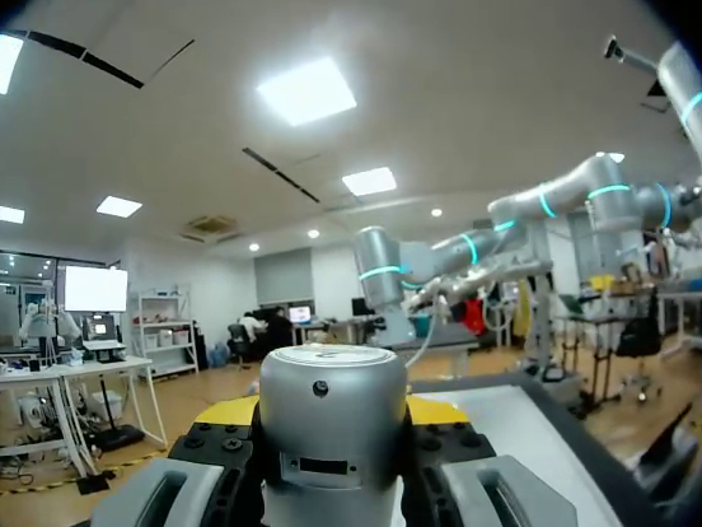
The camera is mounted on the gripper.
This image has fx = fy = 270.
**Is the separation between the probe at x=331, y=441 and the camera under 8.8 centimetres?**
yes

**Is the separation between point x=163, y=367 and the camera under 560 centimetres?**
yes

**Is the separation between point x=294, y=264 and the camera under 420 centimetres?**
no

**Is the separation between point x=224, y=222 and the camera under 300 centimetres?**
no

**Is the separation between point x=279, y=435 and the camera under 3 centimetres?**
no

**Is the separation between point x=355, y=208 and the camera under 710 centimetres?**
yes

